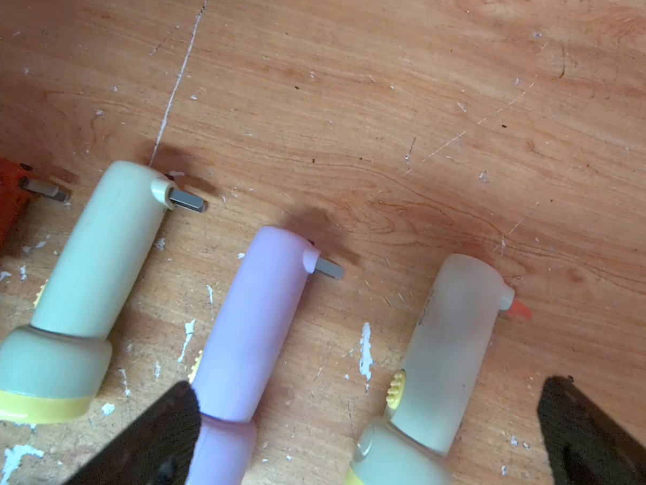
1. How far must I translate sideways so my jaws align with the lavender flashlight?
left: 4.8 centimetres
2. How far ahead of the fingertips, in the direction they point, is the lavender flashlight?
9.3 centimetres
